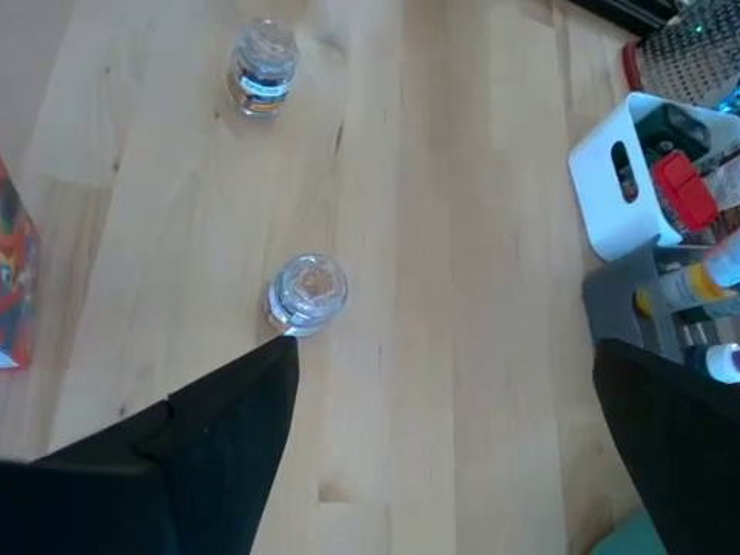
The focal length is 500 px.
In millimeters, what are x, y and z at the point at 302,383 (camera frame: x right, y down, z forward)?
(-41, 66, 317)

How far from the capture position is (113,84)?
331 mm

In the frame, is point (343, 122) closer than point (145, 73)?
No

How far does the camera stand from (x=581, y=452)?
0.38 metres

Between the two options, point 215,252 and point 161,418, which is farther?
point 215,252

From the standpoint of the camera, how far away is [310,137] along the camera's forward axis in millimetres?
375

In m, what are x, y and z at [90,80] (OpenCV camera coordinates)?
(-0.176, -0.124, 0.326)

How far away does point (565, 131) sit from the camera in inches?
19.45

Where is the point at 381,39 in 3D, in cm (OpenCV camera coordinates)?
(1.1, -20.8, 43.4)

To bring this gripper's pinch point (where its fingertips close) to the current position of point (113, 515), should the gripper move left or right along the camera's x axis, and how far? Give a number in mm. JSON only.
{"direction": "left", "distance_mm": 43}

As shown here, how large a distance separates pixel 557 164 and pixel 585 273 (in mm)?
112

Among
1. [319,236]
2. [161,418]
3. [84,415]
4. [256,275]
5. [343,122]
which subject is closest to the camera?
[161,418]

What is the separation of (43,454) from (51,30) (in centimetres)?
25.6

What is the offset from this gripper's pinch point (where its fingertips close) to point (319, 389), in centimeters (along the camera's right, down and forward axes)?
(-4.9, 5.3, 21.1)

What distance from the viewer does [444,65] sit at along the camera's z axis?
456 millimetres

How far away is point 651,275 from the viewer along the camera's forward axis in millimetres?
373

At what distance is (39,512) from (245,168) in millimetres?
324

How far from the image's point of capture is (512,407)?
1.214ft

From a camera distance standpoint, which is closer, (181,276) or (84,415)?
(84,415)

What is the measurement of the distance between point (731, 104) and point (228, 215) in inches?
20.87

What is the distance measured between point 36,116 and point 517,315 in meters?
0.35

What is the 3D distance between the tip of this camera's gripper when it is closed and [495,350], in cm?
28.5

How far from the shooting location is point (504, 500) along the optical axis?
34.4 cm

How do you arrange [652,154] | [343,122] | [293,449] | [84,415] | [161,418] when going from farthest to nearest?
[652,154] > [343,122] > [293,449] > [84,415] > [161,418]

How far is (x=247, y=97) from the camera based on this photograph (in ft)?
1.14

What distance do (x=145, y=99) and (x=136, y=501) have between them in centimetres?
33.7

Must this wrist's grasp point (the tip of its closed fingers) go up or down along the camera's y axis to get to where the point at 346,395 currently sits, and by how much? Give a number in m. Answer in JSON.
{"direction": "down", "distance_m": 0.058}
